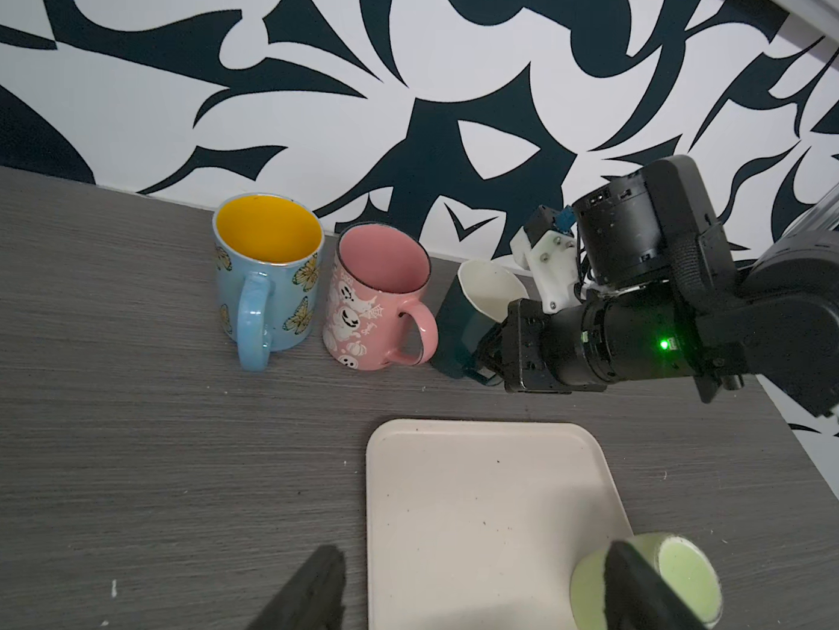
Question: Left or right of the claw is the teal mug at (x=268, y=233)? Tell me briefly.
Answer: Left, I think.

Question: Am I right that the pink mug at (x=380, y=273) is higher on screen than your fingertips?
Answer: Yes.

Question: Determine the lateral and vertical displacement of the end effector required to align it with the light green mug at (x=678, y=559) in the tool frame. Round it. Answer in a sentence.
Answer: It's 16 centimeters to the right and 19 centimeters down in the gripper's frame.

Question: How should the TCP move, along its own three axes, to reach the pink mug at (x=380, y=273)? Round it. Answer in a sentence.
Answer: Go 9 centimeters to the left, 4 centimeters down and 33 centimeters forward.

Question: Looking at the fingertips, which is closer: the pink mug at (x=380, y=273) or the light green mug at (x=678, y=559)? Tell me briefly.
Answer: It's the light green mug that's closer.

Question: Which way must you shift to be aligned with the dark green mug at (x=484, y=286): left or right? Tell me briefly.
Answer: Right, no doubt.

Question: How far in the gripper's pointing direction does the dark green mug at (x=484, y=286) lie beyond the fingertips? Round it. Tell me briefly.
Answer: I'd say 34 centimeters.

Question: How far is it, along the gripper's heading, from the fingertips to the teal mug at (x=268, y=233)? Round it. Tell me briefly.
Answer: Still 31 centimeters.

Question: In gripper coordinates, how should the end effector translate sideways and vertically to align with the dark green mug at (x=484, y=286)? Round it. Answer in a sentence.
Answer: It's 2 centimeters to the right and 6 centimeters down in the gripper's frame.

